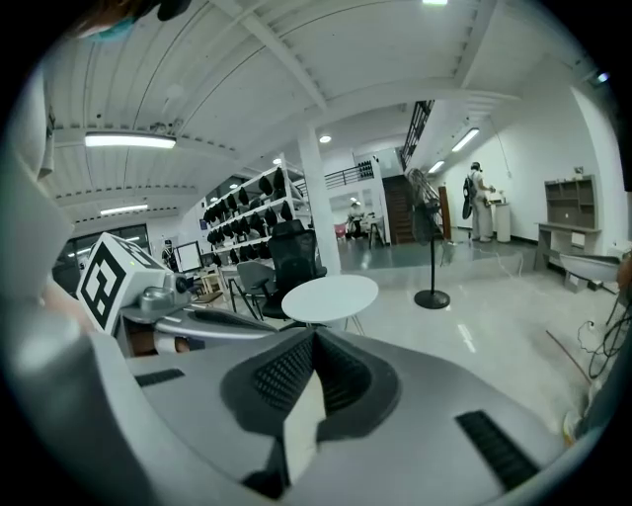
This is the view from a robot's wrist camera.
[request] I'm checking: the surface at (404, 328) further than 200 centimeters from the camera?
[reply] no
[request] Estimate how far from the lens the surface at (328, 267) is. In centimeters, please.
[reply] around 216.0 centimeters
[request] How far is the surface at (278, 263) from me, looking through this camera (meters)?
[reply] around 1.491 meters
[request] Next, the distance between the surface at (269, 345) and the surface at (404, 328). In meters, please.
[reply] around 1.479 meters
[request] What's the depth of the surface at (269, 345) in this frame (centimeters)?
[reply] around 7.9 centimeters
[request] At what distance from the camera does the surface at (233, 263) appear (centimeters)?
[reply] around 233.3 centimeters
